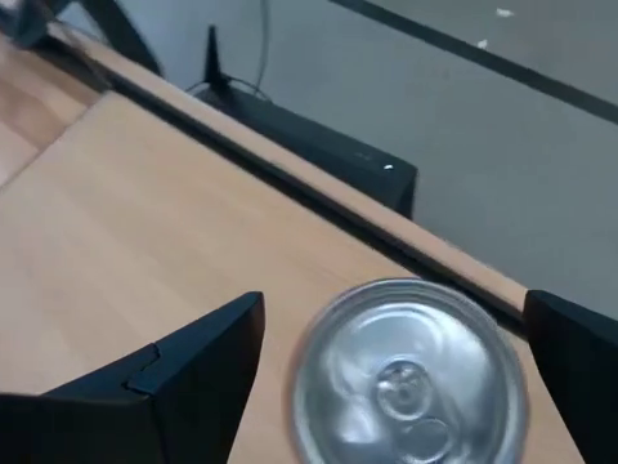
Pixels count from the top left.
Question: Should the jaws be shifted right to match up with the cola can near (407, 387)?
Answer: yes

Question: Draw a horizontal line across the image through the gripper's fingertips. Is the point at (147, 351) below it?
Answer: yes

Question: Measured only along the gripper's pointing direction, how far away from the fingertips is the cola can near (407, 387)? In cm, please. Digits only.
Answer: 6.3

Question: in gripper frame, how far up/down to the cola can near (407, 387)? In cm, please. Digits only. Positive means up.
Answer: -8.1

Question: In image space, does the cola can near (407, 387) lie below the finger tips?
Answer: yes

